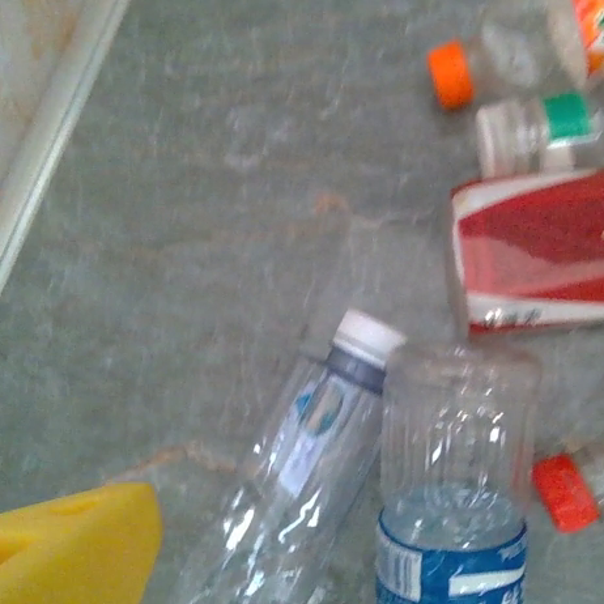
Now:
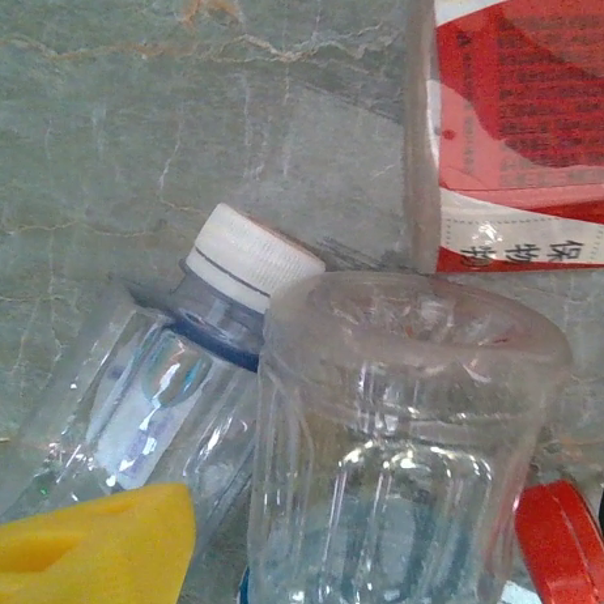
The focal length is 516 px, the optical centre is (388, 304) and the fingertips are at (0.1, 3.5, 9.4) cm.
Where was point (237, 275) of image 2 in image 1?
[363, 345]
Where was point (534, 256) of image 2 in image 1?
[517, 320]
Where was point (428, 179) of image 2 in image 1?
[459, 288]
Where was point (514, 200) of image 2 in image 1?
[502, 292]
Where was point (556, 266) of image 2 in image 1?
[530, 325]
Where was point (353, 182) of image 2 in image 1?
[417, 292]
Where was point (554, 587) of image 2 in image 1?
[559, 513]
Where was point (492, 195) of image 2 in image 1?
[491, 290]
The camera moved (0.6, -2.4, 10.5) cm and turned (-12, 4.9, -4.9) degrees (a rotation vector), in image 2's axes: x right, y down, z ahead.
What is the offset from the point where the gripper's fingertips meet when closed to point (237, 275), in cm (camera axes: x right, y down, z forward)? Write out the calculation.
Match in image 1: (363, 345)
Lens distortion: small
Corrected for the turn = (363, 345) rotated by (12, -4.9, 4.9) degrees = (319, 232)
Disparity in x = 319 - 237 = 82 px
Pixels from centre = 319 - 388 = -69 px
Depth = (focal length × move right - pixels from centre × move ahead) / disparity = (516 × 0.6 - (-69) × 10.5) / 82 = (309.6 - (-724.5)) / 82 = 1034.1 / 82 = 12.6 cm
Right of the camera = (x - centre x) × depth / focal length = (237 - 388) × 12.6 / 516 = -3.7 cm
Down from the camera = (y - centre y) × depth / focal length = (275 - 304) × 12.6 / 516 = -0.7 cm
Offset = (right, down, depth) - fingertips = (-3.7, -0.7, 12.6) - (0.1, 3.5, 9.4) = (-3.8, -4.2, 3.2) cm
Between the fingers? no
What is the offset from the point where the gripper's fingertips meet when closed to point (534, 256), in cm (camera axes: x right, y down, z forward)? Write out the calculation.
Match in image 1: (517, 320)
Lens distortion: small
Corrected for the turn = (517, 320) rotated by (12, -4.9, 4.9) degrees = (475, 221)
Disparity in x = 475 - 534 = -59 px
Pixels from centre = 475 - 388 = 87 px
Depth = (focal length × move right - pixels from centre × move ahead) / disparity = (516 × 0.6 - 87 × 10.5) / (-59) = (309.6 - 913.5) / (-59) = -603.9 / (-59) = 10.2 cm
Right of the camera = (x - centre x) × depth / focal length = (534 - 388) × 10.2 / 516 = 2.9 cm
Down from the camera = (y - centre y) × depth / focal length = (256 - 304) × 10.2 / 516 = -0.9 cm
Offset = (right, down, depth) - fingertips = (2.9, -0.9, 10.2) - (0.1, 3.5, 9.4) = (2.8, -4.4, 0.8) cm
Between the fingers? no
